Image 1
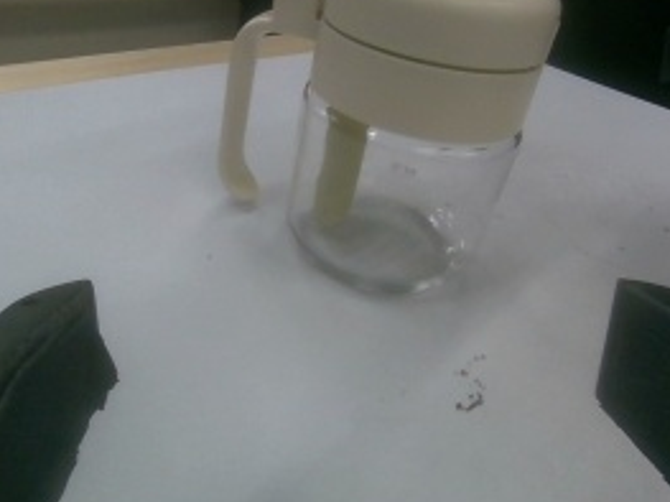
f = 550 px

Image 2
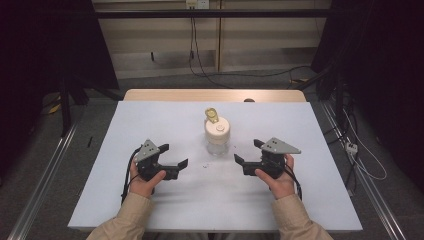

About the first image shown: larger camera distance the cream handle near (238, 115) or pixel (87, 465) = The cream handle near (238, 115).
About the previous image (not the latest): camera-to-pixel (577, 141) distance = 16.0 in.
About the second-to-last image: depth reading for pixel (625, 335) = 3.0 in.
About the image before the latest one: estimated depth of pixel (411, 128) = 7.4 in.
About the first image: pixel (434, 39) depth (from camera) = 6.7 in.
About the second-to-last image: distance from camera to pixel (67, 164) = 10.3 in.
